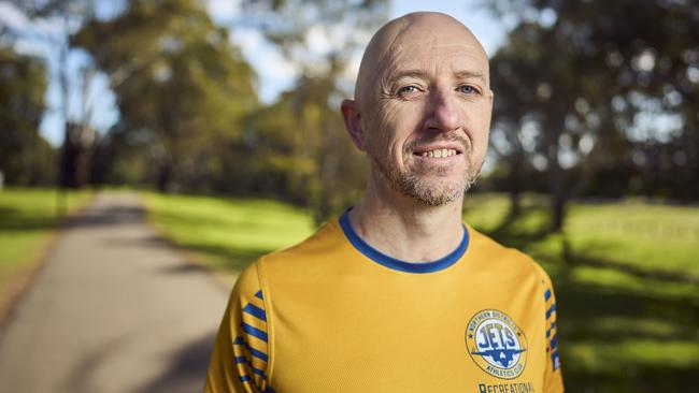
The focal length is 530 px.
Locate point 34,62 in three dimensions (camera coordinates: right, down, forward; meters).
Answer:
(-14.14, -6.02, 23.81)

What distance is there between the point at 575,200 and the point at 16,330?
86.7 ft

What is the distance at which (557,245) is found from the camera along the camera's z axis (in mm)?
18625

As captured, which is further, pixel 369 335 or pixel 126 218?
pixel 126 218

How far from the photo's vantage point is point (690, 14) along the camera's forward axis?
7879mm

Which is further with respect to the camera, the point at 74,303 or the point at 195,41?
the point at 195,41

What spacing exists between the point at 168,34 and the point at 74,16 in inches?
172

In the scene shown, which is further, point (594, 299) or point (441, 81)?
point (594, 299)

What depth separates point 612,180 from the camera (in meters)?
17.2

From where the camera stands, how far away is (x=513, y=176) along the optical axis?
26.5 metres

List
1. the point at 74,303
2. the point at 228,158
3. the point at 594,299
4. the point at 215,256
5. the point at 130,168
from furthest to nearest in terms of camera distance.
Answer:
the point at 130,168
the point at 228,158
the point at 215,256
the point at 594,299
the point at 74,303

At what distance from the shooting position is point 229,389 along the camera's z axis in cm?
160

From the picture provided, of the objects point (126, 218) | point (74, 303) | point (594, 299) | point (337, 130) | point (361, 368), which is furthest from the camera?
point (126, 218)

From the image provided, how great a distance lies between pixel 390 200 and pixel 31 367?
19.1 ft

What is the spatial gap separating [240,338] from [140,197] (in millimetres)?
31257

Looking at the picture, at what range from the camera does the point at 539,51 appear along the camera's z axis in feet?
54.3

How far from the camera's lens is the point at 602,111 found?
1455cm

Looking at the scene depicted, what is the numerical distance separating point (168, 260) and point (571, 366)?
9.09 meters

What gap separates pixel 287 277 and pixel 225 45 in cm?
2174

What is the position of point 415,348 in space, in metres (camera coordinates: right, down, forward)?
(0.20, 0.45, 1.56)

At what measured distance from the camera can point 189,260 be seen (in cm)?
1252

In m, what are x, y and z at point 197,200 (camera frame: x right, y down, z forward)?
(-9.45, 0.23, 32.91)

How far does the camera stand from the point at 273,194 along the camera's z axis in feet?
116
